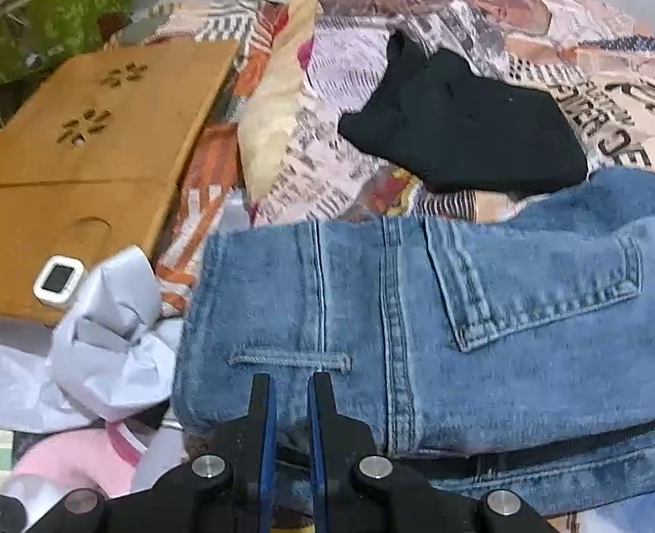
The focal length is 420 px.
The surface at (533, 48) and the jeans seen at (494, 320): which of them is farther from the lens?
In this photo, of the surface at (533, 48) and the jeans seen at (494, 320), the more distant one is the surface at (533, 48).
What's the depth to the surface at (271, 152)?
From the look of it, the surface at (271, 152) is 35.2 cm from the camera.
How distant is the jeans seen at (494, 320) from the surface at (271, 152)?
The distance of the surface at (271, 152) from the jeans seen at (494, 320) is about 24.5 cm.
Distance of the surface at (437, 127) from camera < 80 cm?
yes
